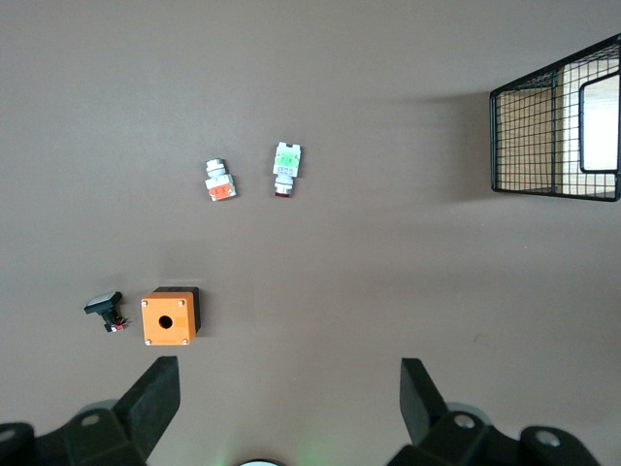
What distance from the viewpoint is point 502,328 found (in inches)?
25.74

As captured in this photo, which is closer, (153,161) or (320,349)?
(153,161)

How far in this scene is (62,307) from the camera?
643 mm

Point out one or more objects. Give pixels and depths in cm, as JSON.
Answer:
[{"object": "orange-red block", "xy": [220, 183], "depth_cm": 58.3}, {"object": "red button", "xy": [287, 168], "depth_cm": 58.0}, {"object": "orange box", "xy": [171, 316], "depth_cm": 58.6}, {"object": "wooden tray", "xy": [562, 130], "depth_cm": 43.7}]

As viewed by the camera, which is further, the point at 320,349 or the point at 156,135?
the point at 320,349

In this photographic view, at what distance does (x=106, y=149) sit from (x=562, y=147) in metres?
0.650

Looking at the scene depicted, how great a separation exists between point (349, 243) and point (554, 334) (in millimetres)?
399

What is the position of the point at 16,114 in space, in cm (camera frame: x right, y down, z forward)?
(-47.0, -19.5, 59.0)

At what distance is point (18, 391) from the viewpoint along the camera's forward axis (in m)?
0.668

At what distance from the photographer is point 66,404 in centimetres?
67.4

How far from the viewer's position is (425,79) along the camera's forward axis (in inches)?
23.06

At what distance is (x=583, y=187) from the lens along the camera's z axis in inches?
16.69

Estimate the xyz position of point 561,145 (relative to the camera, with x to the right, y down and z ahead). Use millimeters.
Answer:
(296, -110, 446)

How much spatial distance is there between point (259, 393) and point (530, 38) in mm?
737

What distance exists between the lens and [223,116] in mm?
594

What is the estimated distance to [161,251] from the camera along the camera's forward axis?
0.629m

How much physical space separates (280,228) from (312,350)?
0.731ft

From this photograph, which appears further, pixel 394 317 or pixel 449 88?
pixel 394 317
